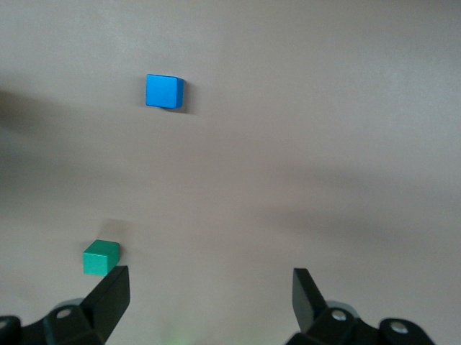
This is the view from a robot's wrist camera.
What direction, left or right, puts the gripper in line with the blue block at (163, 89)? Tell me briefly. I'd say left.
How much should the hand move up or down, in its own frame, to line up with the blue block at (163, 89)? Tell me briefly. Target offset 16.0 cm up.
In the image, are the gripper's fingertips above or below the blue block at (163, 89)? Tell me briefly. In the image, the gripper's fingertips are below the blue block at (163, 89).
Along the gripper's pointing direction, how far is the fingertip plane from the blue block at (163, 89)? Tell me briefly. 29.7 cm along the approach axis.
